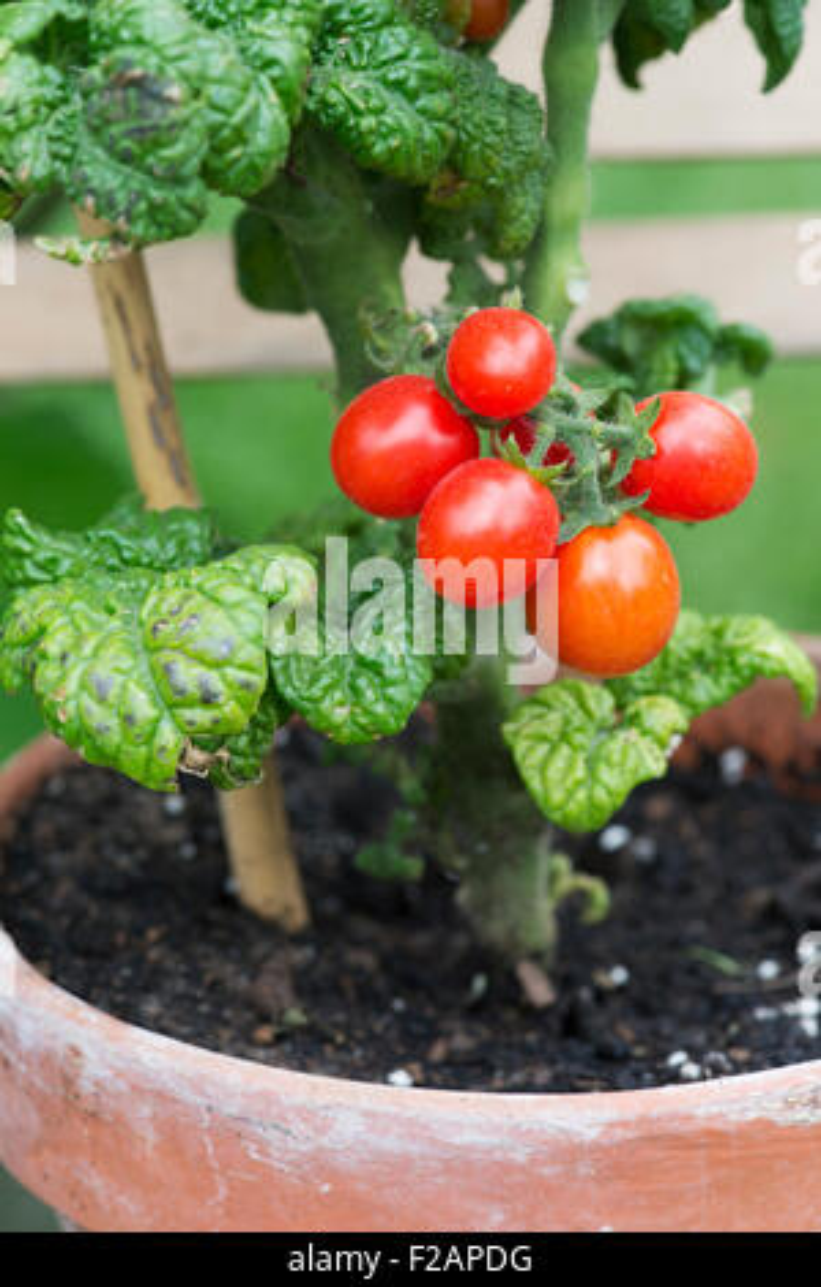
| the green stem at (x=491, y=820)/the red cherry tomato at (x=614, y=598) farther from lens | the green stem |
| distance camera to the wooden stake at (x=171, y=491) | 55.3cm |
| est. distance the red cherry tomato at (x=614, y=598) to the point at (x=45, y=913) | 18.8cm |
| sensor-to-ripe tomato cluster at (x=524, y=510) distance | 43.8cm |
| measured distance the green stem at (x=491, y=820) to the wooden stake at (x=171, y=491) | 10.0cm |
